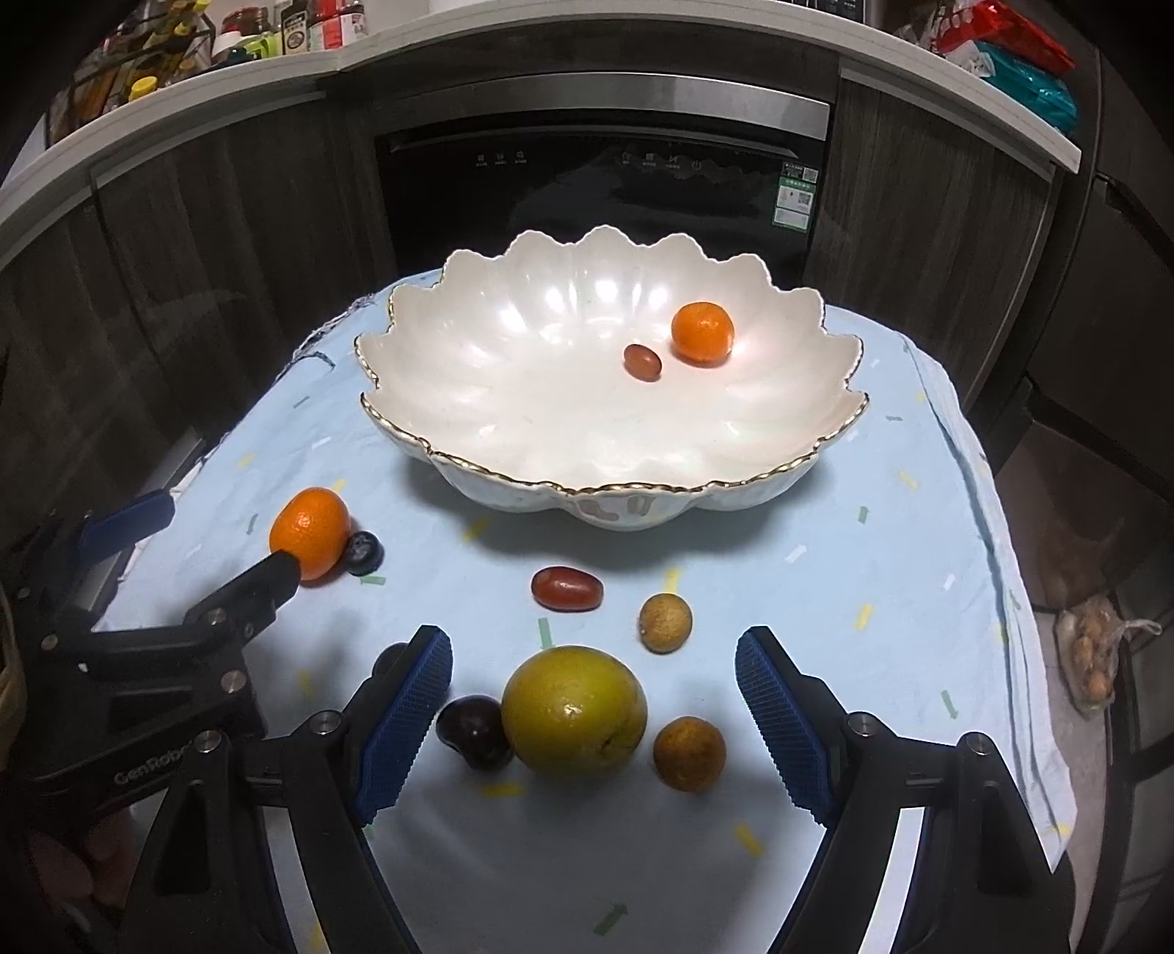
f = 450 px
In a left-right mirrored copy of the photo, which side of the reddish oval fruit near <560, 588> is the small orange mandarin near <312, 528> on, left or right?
right
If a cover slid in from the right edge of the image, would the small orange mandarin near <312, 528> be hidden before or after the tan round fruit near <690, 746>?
after
